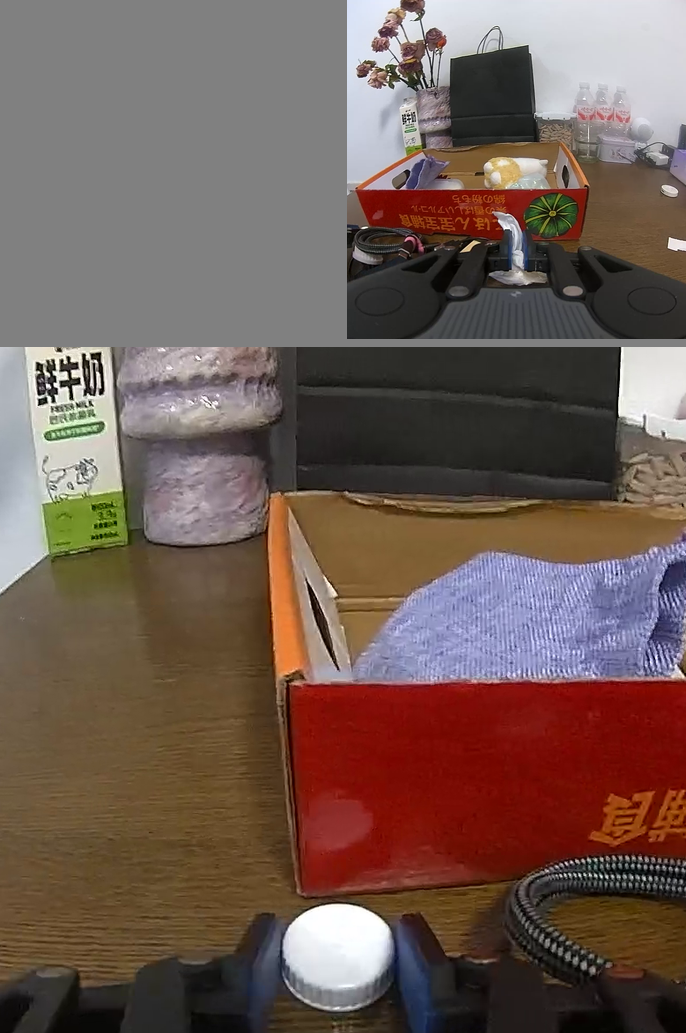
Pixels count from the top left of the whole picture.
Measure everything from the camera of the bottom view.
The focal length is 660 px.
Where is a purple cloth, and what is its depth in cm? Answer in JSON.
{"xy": [532, 616], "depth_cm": 24.9}
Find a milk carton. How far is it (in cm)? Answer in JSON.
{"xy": [76, 421], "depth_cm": 46.2}
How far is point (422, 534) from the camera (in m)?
0.357
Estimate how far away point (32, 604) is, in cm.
41.8
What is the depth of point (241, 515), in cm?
51.1
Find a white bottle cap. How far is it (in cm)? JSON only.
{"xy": [338, 956], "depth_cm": 15.0}
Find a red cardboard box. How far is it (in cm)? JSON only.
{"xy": [611, 787], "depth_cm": 17.5}
